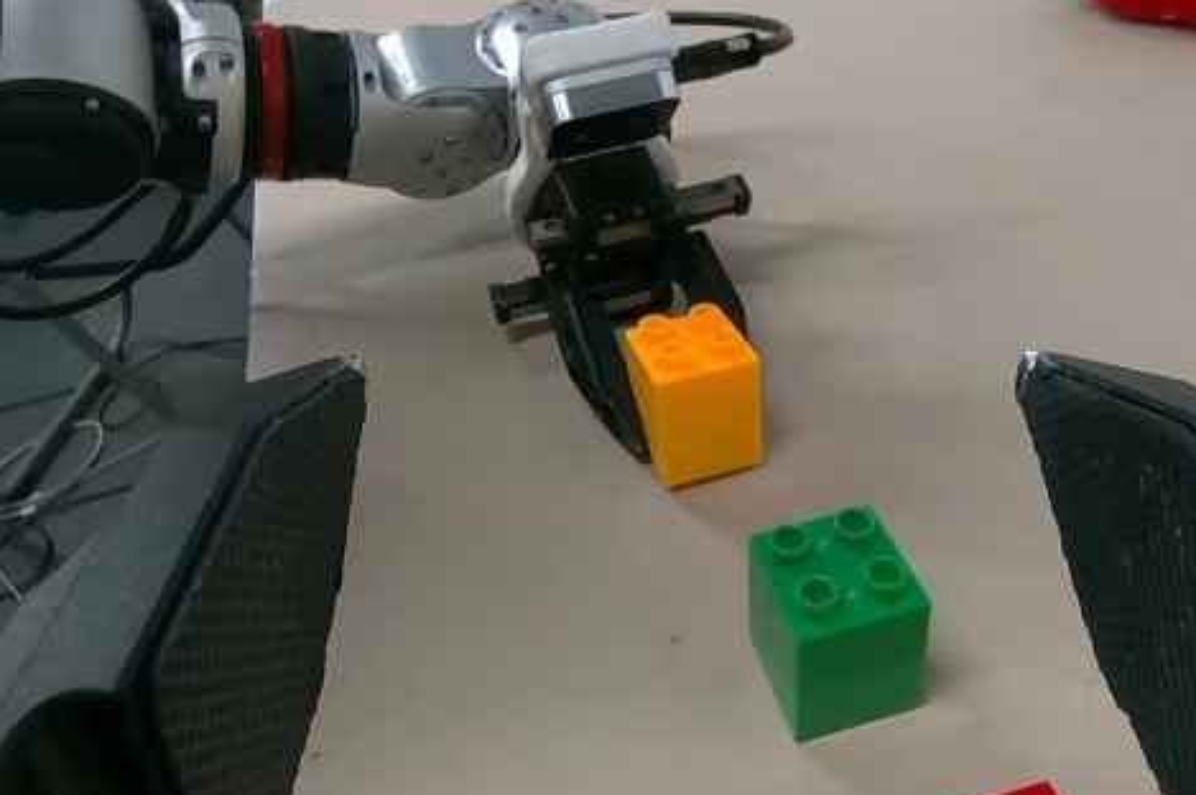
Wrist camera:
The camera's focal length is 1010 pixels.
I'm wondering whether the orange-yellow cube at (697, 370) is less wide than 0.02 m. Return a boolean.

False

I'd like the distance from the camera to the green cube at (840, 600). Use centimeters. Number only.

21.0

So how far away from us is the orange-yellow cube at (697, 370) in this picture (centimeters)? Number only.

27.2

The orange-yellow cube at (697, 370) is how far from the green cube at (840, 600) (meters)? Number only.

0.079

